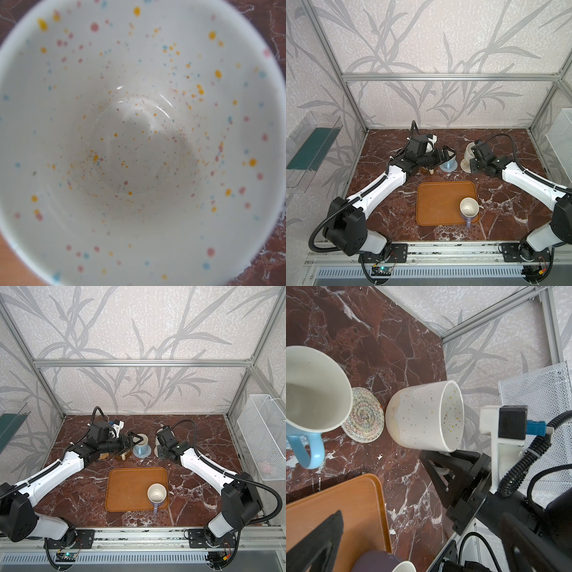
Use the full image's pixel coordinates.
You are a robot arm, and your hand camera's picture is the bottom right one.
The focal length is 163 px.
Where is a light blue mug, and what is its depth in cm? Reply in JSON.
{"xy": [305, 391], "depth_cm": 23.7}
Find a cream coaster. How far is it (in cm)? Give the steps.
Position in the image: (365, 421)
Opposite edges: (358, 441), (372, 393)
Apparent size = sqrt((372 - 358)^2 + (441 - 393)^2) = 50 px
Real size: about 10.4 cm
Depth = focal length * real size / apparent size = 163 * 10.4 / 50 = 33.9 cm
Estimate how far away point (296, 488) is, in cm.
23.5
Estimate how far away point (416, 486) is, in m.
0.447
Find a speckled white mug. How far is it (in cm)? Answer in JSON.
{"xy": [422, 416], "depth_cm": 19.4}
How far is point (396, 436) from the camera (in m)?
0.232
